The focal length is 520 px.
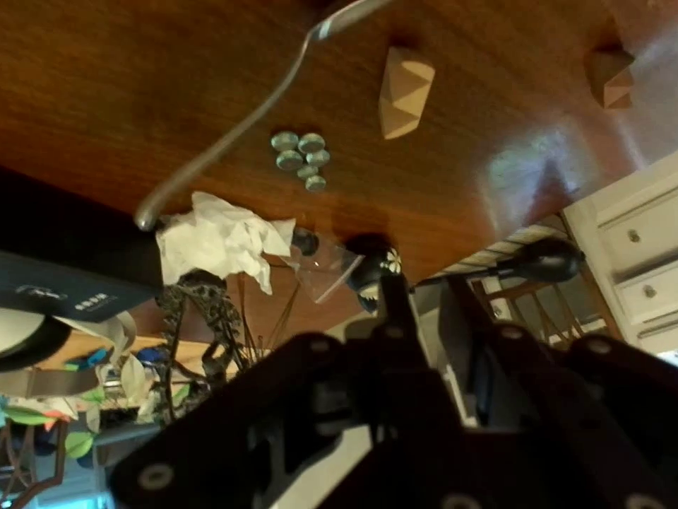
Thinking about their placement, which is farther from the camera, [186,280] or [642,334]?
[642,334]

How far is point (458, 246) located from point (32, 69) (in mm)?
504

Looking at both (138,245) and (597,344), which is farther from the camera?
(138,245)

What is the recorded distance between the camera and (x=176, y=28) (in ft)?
0.907

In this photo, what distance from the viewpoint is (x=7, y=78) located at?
28.3cm

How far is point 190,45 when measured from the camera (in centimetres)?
28.8

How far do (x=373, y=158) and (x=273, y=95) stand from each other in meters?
0.123

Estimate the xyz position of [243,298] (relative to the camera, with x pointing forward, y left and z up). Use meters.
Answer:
(0.630, 0.117, -0.054)

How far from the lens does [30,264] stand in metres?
0.343

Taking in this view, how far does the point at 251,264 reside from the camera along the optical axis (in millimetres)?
481

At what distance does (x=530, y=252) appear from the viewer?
1630 mm

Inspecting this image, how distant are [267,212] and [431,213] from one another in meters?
0.182

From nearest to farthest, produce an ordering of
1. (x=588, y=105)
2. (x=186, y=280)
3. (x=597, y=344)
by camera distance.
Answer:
1. (x=597, y=344)
2. (x=588, y=105)
3. (x=186, y=280)

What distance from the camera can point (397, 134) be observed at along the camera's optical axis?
1.204 ft

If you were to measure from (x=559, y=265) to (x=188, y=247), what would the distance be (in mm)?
1428

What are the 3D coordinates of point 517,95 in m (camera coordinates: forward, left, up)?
(0.393, -0.134, 0.120)

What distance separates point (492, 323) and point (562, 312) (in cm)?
184.3

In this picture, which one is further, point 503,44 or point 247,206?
point 247,206

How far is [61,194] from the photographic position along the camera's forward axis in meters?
0.384

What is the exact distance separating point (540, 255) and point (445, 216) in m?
1.166

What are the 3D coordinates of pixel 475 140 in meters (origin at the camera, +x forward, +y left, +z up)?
(0.440, -0.115, 0.096)

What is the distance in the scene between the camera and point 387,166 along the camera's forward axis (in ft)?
1.477

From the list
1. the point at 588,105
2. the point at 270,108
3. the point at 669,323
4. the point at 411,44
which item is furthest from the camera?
the point at 669,323
